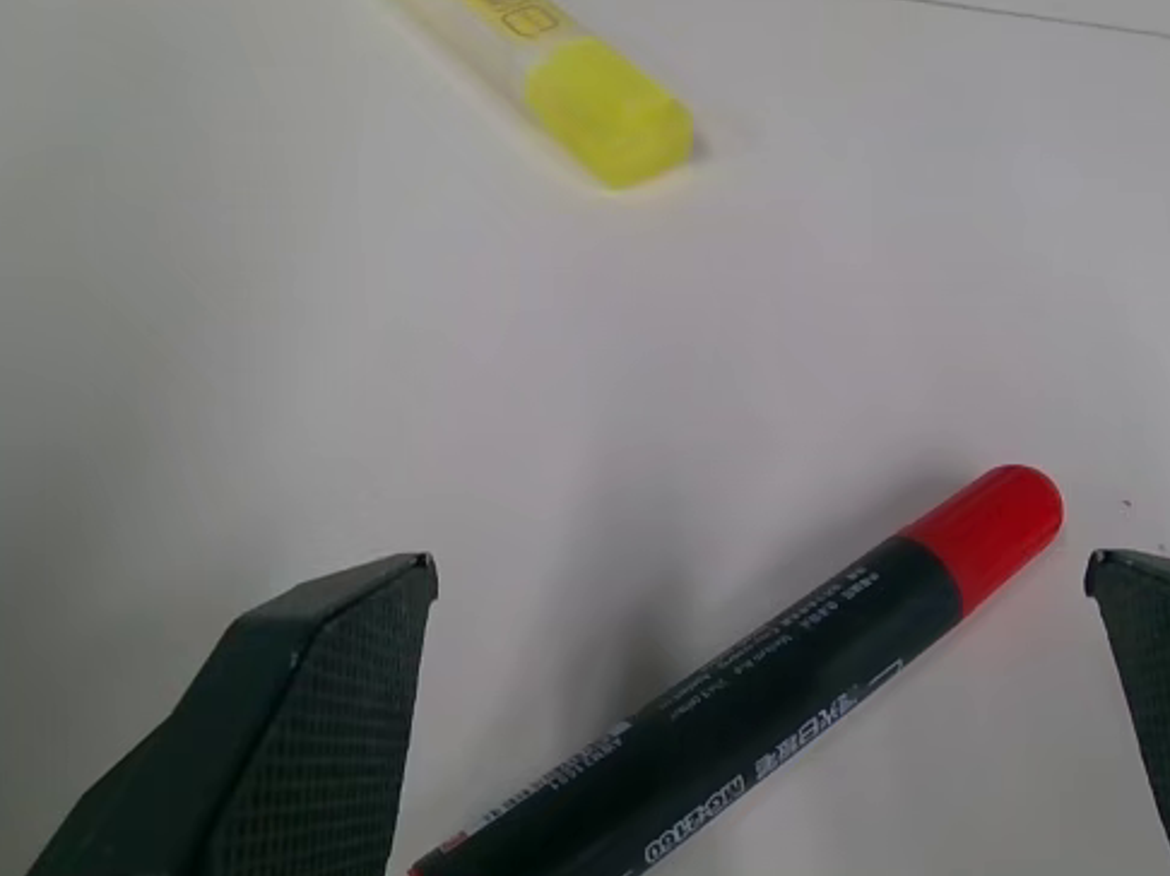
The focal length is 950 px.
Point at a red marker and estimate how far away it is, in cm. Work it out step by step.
Position in the image: (728, 727)
Endpoints: (691, 674), (766, 774)
Span in the image = √((766 - 691)² + (774 - 674)²) = 125 px
Actual span ≈ 1.7 cm
Distance = focal length · actual span / span in the image = 950 · 1.7 / 125 = 12.9 cm
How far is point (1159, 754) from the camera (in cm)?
8.8
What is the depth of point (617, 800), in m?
0.124
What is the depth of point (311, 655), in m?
0.070
